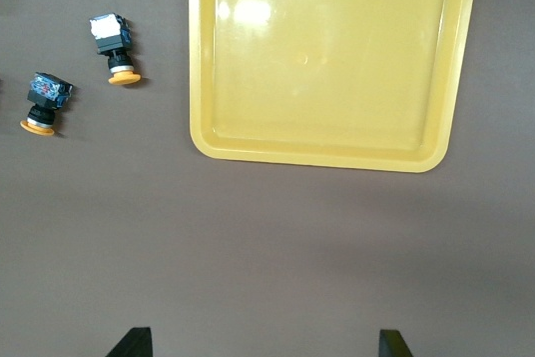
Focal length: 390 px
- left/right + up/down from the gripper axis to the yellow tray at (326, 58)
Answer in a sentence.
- Shift 5.5cm right and 19.8cm up.
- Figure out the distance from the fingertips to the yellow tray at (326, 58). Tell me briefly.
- Around 41.3cm, I'd say.
